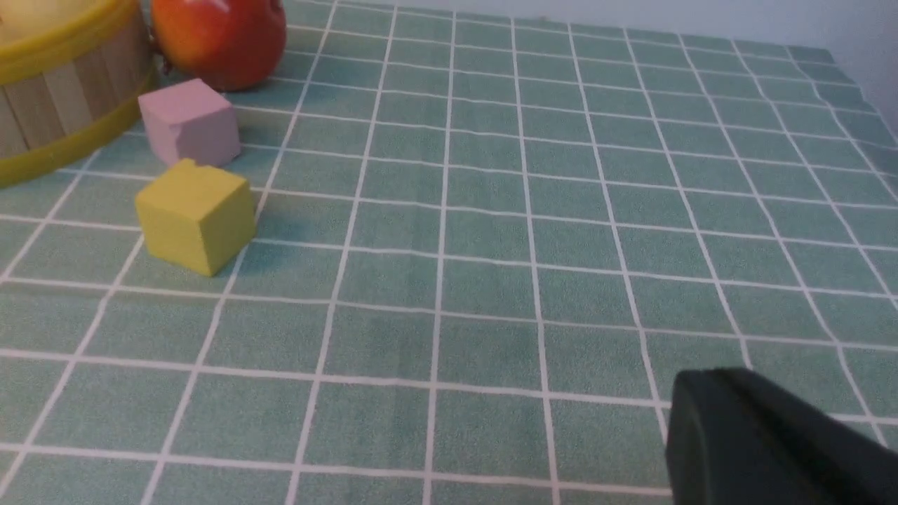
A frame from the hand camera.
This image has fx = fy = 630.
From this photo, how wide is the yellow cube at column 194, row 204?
2.1 in.
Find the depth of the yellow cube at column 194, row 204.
11.0 in.
